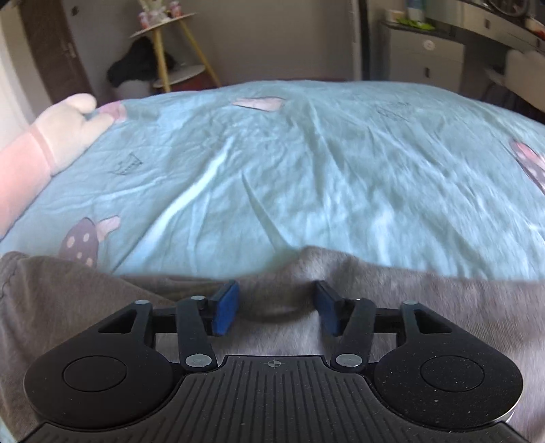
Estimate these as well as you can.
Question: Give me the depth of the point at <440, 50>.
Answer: Approximately 772 mm.

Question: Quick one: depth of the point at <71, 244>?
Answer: Approximately 234 mm.

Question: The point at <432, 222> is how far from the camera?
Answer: Approximately 175 mm.

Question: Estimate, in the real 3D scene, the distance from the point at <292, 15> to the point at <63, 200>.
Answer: Approximately 1552 mm.

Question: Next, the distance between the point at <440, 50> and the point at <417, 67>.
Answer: Approximately 164 mm.

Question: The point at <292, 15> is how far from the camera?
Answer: Approximately 1139 mm.

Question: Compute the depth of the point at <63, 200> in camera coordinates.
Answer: Approximately 296 mm.

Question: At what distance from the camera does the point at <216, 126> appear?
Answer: Approximately 319 mm.

